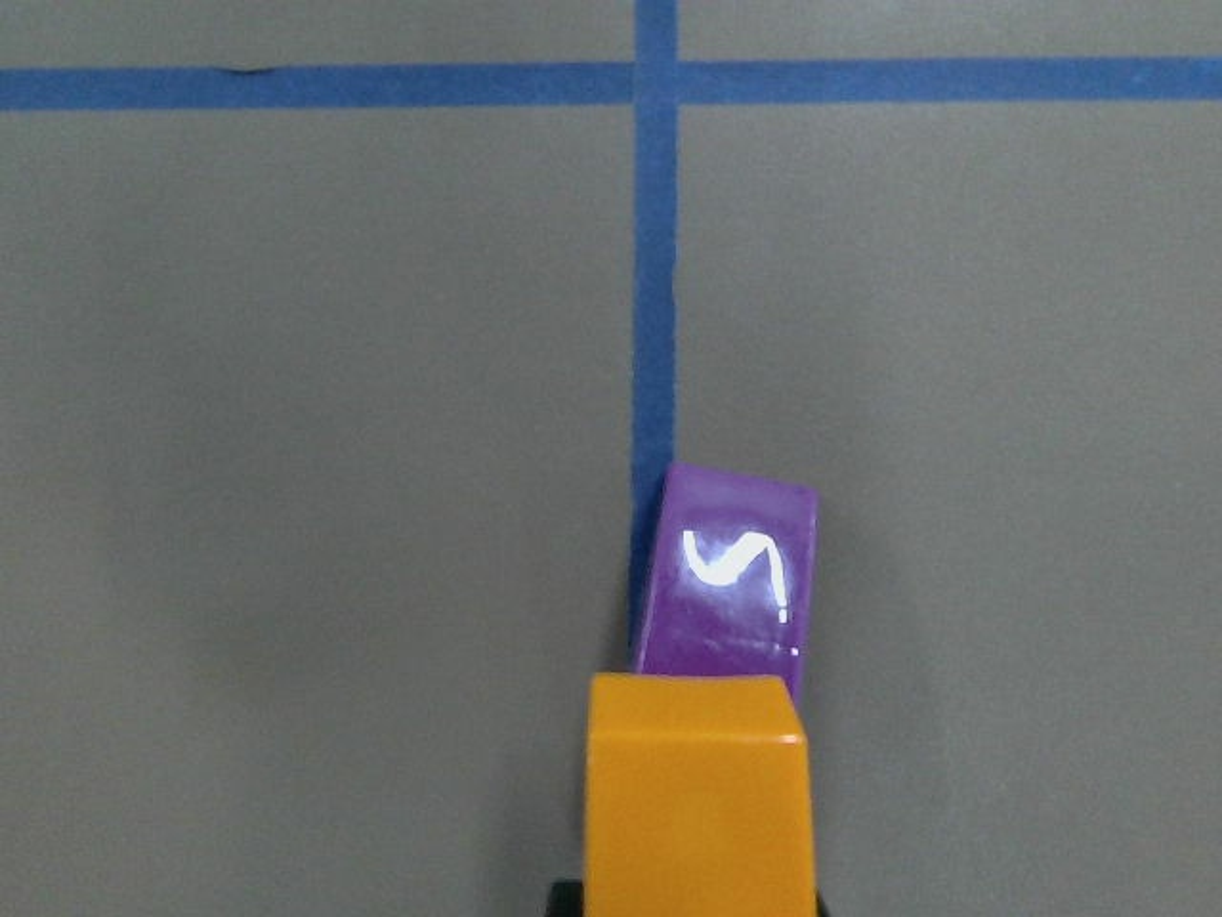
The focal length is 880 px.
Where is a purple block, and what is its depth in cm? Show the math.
Position in the image: (728, 593)
Edge pixels: (652, 567), (811, 591)
Apparent span = √((811 - 652)² + (591 - 567)²) = 161 px
Actual span ≈ 3.1 cm
Depth = focal length × actual span / apparent span = 880 × 3.1 / 161 = 16.9 cm
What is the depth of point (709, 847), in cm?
12.0
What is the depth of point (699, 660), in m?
0.165
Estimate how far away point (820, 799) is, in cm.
19.7
